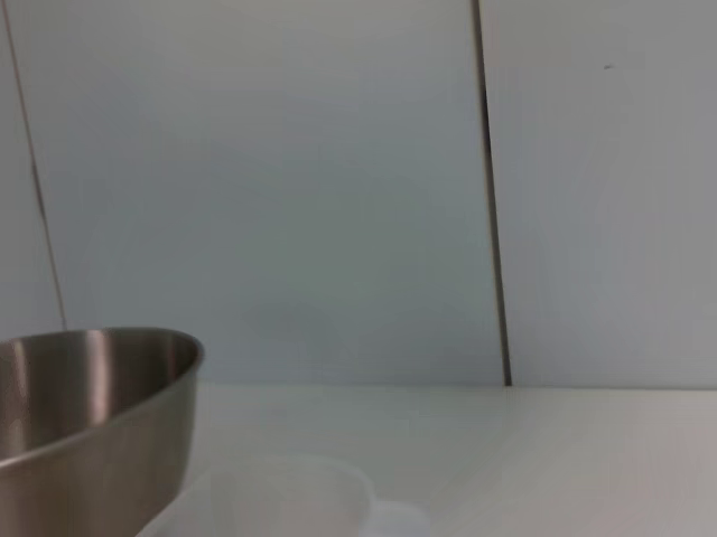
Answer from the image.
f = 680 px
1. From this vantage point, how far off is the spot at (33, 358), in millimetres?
Estimated at 390 mm.
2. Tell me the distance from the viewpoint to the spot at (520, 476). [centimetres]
Its depth is about 36.0 cm.
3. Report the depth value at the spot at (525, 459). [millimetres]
The camera is 378 mm from the spot at (525, 459).
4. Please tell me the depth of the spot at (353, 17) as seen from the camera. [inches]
Close to 18.1 in.
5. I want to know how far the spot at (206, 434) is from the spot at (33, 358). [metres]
Straight line: 0.128 m.
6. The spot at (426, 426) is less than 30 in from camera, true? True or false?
True.
